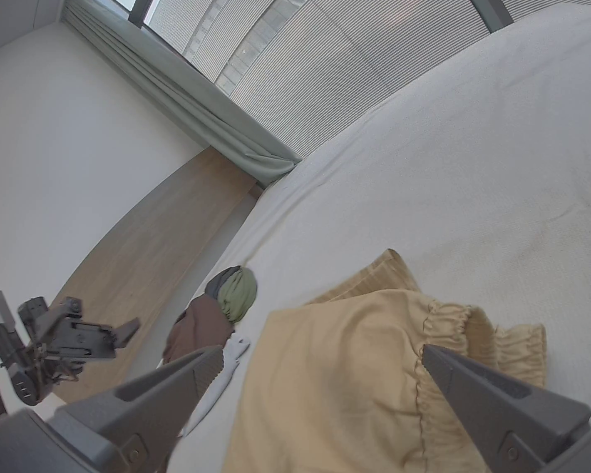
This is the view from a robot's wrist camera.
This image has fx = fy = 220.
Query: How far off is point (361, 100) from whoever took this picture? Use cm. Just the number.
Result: 98
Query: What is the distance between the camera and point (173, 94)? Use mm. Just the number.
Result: 1055
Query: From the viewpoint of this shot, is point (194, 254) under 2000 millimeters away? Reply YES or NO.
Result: YES
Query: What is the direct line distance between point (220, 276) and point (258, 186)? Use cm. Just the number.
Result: 96
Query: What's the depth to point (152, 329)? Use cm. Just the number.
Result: 76
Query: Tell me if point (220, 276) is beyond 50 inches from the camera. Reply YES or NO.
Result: NO
